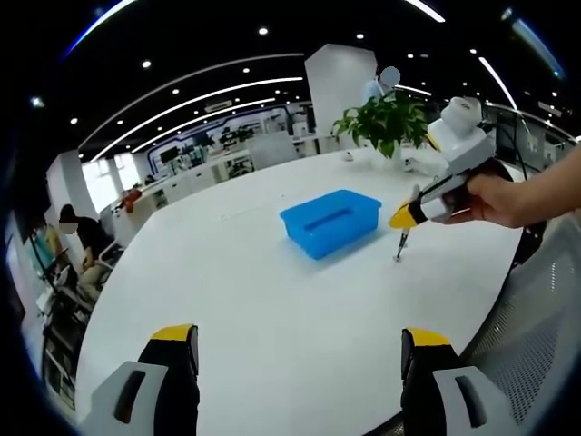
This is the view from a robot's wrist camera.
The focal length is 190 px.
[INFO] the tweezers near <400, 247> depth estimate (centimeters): 27.1
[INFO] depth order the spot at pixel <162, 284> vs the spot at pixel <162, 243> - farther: spot at pixel <162, 243>
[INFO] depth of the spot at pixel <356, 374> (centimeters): 15.4
